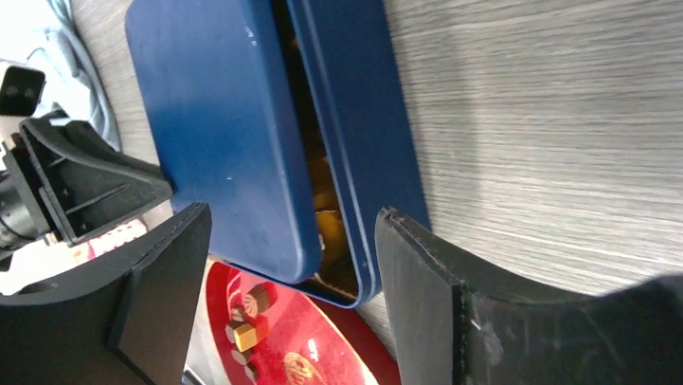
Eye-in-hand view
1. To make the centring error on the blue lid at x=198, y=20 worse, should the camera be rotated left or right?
right
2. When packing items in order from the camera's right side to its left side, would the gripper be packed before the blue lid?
yes
